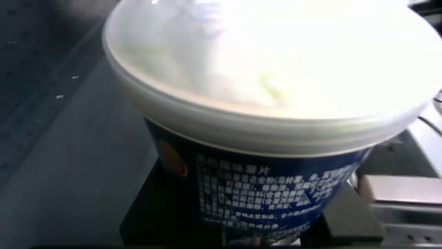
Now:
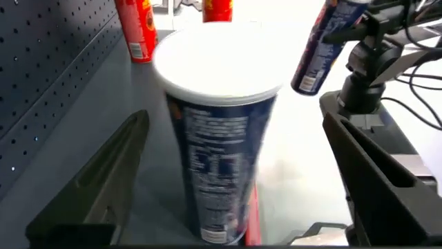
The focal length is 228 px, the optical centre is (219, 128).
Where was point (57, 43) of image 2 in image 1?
[48, 36]
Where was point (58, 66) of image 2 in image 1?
[48, 63]
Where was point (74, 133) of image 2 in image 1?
[64, 141]
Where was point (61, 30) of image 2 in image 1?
[52, 21]
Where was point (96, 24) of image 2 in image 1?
[94, 15]
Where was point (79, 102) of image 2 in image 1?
[72, 103]
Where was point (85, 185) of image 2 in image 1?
on the gripper
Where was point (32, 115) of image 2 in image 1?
[15, 121]
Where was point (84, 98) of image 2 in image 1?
[77, 99]
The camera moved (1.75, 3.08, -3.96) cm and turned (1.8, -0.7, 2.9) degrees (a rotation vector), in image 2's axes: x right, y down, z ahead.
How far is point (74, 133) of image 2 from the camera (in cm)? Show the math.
In image 1: (64, 141)
Lens distortion: small
With the camera's turn undone = (64, 141) rotated by (-1.8, 0.7, -2.9) degrees = (69, 156)
Parallax in y = 156 - 133 = 23 px
Pixels from centre = 156 - 128 = 28 px
Depth = (focal length × move down - pixels from centre × move ahead) / parallax = (228 × 3.08 - 28 × (-3.96)) / 23 = (702.24 - (-110.88)) / 23 = 813.12 / 23 = 35.4 cm
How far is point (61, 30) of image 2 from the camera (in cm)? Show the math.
In image 1: (52, 21)
Lens distortion: small
With the camera's turn undone = (52, 21) rotated by (-1.8, 0.7, -2.9) degrees = (54, 39)
Parallax in y = 39 - 30 = 9 px, too small to triangulate
Depth ≈ 38.7 cm
